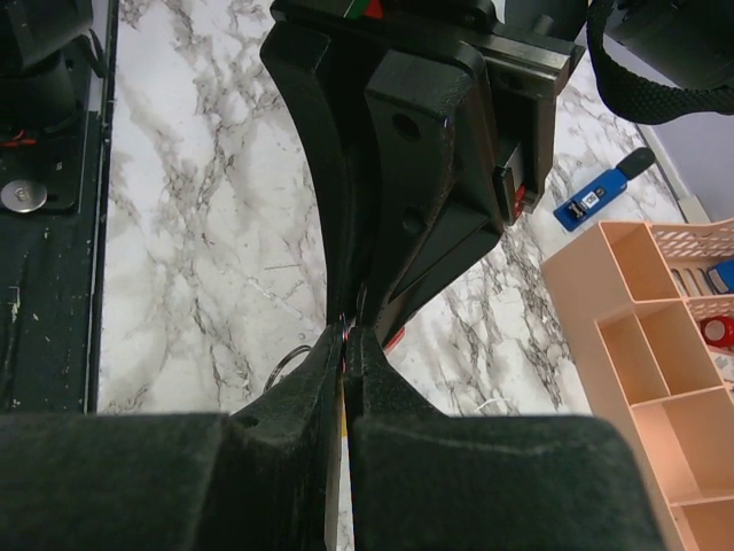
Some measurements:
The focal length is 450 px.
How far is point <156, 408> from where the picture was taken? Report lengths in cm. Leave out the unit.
31.5

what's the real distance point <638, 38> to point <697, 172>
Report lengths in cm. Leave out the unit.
62.7

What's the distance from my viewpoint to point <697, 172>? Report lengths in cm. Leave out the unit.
64.6

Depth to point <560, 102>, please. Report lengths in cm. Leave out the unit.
64.8

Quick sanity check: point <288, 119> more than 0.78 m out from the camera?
no

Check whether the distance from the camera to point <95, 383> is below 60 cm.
yes

